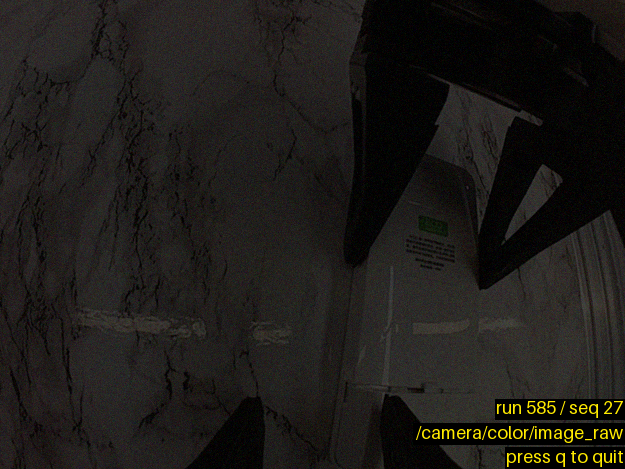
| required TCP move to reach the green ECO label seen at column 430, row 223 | 44 mm to the right, 40 mm up, 59 mm forward. |
